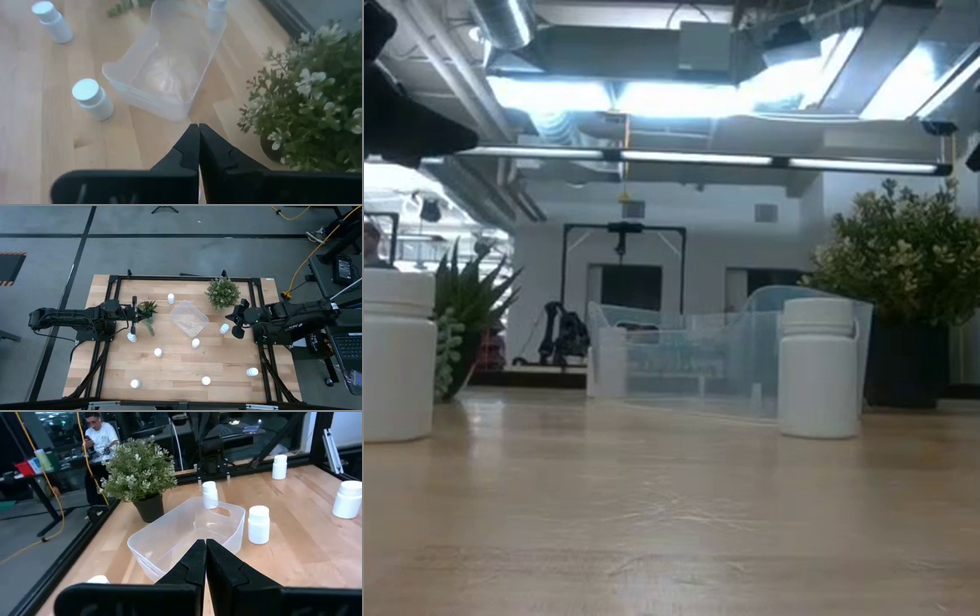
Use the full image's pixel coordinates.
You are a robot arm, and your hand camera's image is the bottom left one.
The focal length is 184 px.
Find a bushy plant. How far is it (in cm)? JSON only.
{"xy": [139, 471], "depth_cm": 41.5}
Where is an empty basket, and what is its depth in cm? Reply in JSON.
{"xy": [170, 533], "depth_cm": 40.9}
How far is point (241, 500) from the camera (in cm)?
52.8
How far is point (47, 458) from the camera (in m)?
1.839
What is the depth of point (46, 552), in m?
1.992
